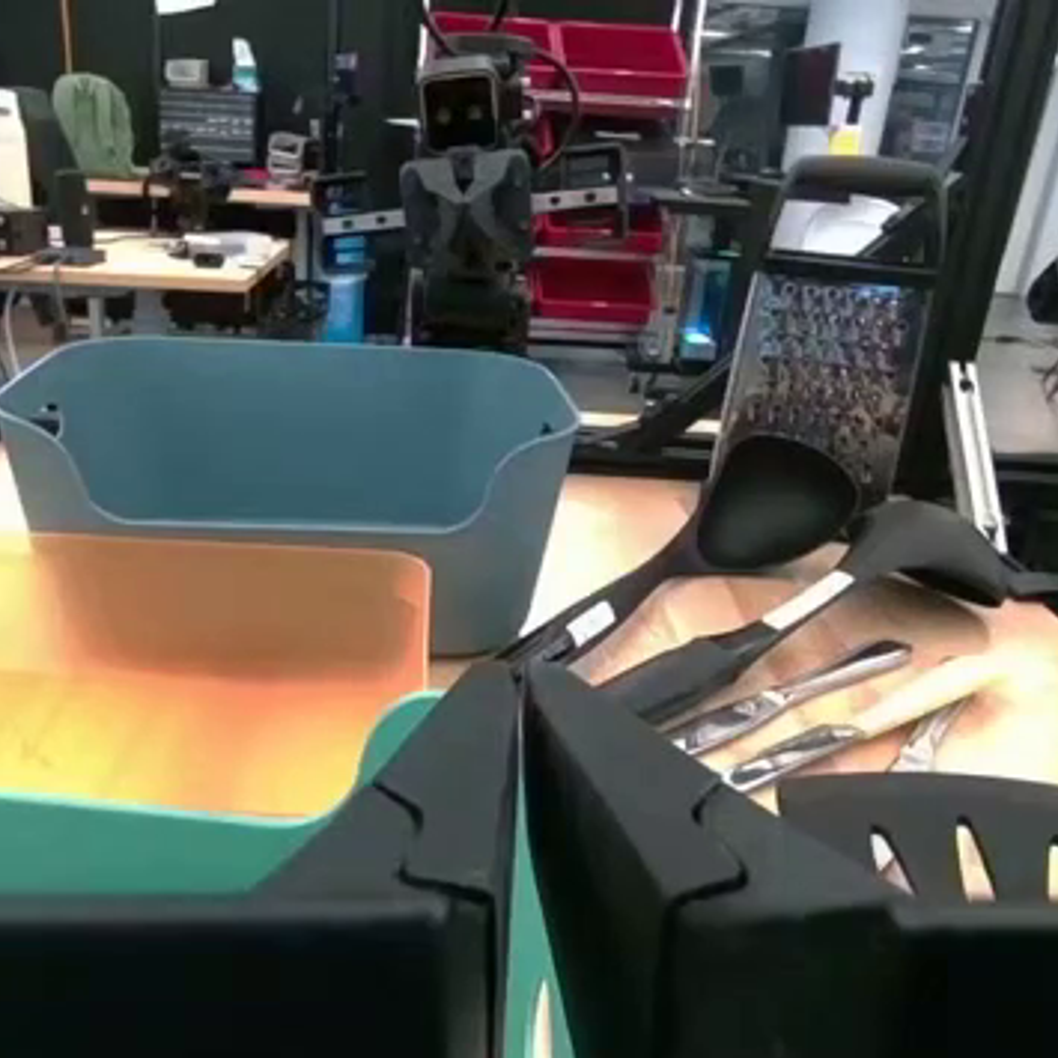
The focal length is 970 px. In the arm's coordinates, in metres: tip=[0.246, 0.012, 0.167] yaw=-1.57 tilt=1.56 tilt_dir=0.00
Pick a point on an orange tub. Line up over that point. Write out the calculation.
Orange tub: at (141, 672)
Spot straight below the gripper: below the image
Offset right in the image ≈ -0.143 m
Offset up in the image ≈ 0.320 m
Image right, in the arm's axes = (cos(yaw), sin(yaw)) = (cos(-1.57), sin(-1.57)) = (0.001, -1.000)
Image up, in the arm's axes = (-sin(yaw), cos(yaw)) = (1.000, 0.001)
Move = offset right × image right + offset up × image up = -0.143 × (0.001, -1.000) + 0.320 × (1.000, 0.001) = (0.320, 0.143) m
New position = tip + move = (0.246, 0.012) + (0.320, 0.143) = (0.566, 0.155) m
Length of the move = √(0.320² + 0.143²) = 0.350 m
Lined up already (within 0.02 m)? 0.350 ≥ 0.02, so no
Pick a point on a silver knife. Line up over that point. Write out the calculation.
Silver knife: at (731, 719)
Spot straight below the gripper: below the image
Offset right in the image ≈ 0.142 m
Offset up in the image ≈ 0.309 m
Image right, in the arm's axes = (cos(yaw), sin(yaw)) = (cos(-1.57), sin(-1.57)) = (0.001, -1.000)
Image up, in the arm's axes = (-sin(yaw), cos(yaw)) = (1.000, 0.001)
Move = offset right × image right + offset up × image up = 0.142 × (0.001, -1.000) + 0.309 × (1.000, 0.001) = (0.309, -0.142) m
New position = tip + move = (0.246, 0.012) + (0.309, -0.142) = (0.555, -0.130) m
Length of the move = √(0.309² + (-0.142)²) = 0.340 m
Lined up already (within 0.02 m)? 0.340 ≥ 0.02, so no
